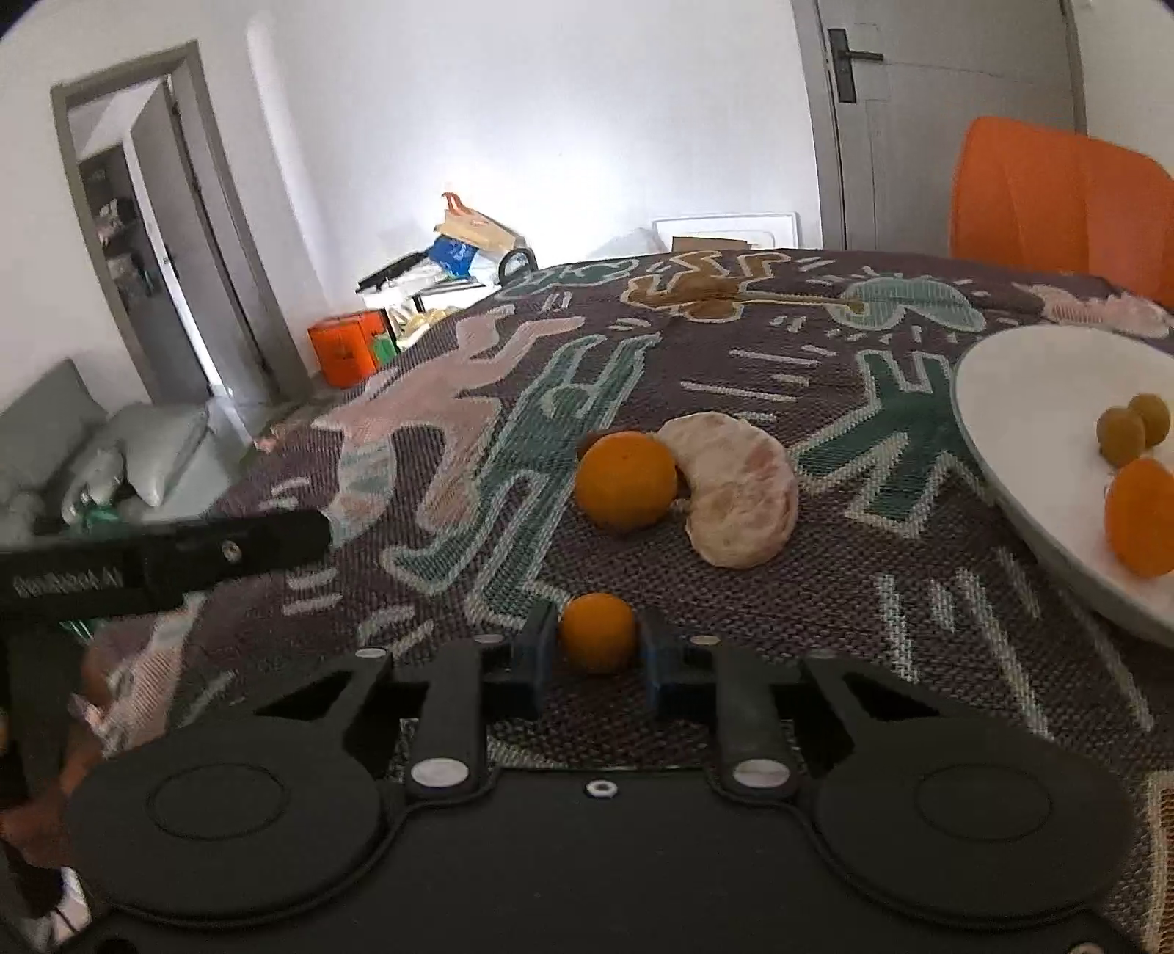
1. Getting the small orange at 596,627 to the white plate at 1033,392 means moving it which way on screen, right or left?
right
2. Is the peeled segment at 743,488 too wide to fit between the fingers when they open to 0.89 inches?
yes
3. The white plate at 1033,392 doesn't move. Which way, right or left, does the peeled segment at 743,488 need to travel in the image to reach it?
right
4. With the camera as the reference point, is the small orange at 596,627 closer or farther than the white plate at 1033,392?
closer
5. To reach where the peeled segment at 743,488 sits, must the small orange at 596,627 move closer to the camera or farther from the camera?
farther
